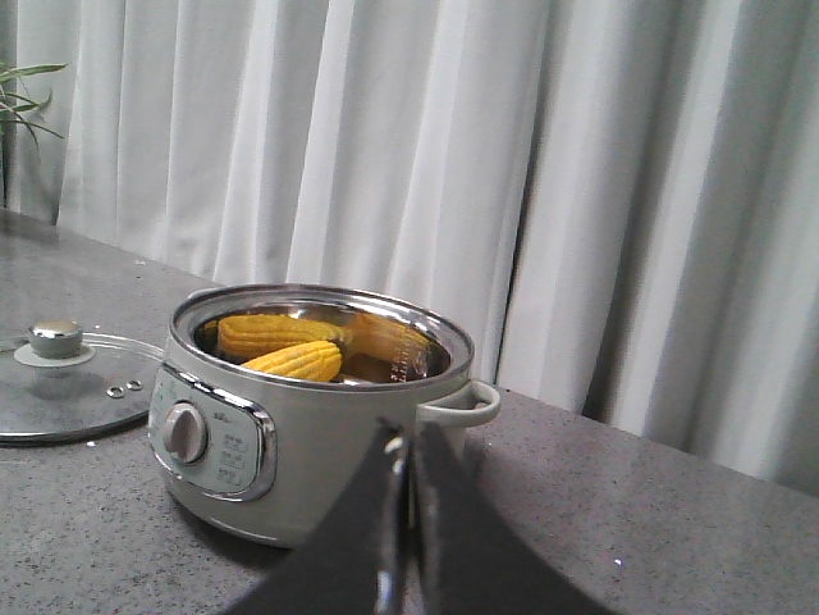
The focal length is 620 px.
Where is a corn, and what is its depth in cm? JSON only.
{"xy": [314, 359], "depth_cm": 53.3}
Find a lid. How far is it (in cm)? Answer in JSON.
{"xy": [78, 387], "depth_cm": 62.4}
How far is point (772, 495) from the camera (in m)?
0.63
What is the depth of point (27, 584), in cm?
37.8
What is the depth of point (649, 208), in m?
0.72
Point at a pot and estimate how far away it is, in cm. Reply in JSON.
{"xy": [257, 451], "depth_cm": 40.1}
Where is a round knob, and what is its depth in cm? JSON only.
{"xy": [186, 428], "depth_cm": 42.4}
